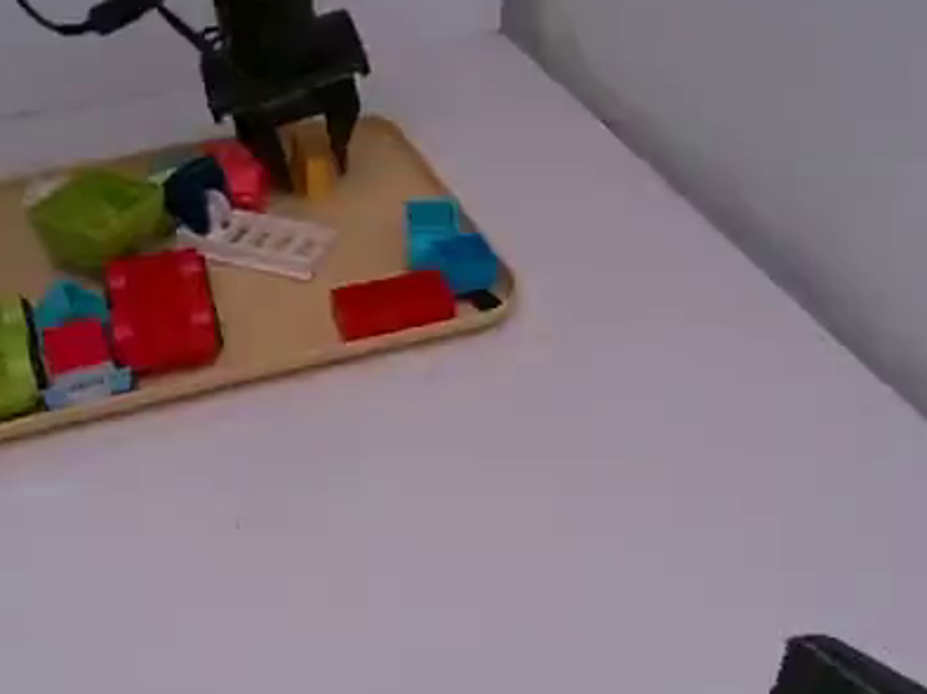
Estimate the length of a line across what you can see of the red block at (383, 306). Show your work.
True size ≈ 6.7 cm
Edge pixels: (334, 317), (449, 292)
Size in the image = √((449 − 334)² + (317 − 292)²) = 118 px
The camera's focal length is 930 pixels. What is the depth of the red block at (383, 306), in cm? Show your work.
Depth = focal length × true size ÷ size in the image = 930 × 6.7 ÷ 118 = 52.8 cm
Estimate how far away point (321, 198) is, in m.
0.638
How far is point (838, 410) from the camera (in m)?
0.473
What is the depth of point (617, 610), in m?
0.389
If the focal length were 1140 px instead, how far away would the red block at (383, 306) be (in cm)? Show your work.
Depth = focal length × true size ÷ size in the image = 1140 × 6.7 ÷ 118 = 64.7 cm
